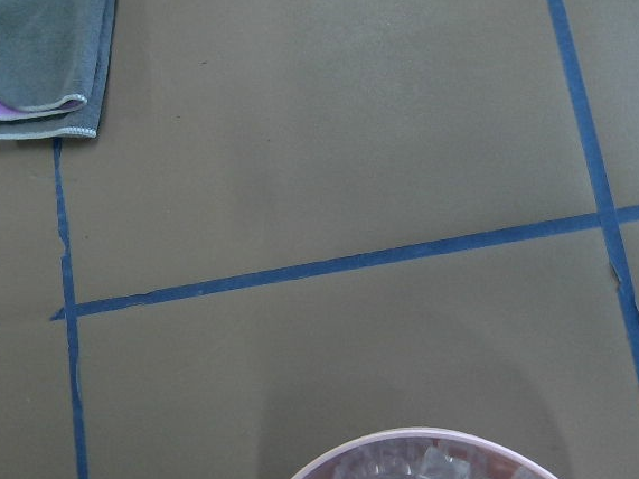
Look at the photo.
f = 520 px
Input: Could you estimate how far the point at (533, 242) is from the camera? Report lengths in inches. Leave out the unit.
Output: 13.8
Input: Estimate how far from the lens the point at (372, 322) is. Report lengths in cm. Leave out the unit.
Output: 36.7
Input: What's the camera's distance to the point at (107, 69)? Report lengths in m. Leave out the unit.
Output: 0.429
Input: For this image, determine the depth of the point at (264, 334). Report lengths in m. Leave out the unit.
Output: 0.381
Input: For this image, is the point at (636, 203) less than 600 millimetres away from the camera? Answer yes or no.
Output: Yes.
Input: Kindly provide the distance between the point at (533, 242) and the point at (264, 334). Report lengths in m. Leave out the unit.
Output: 0.198
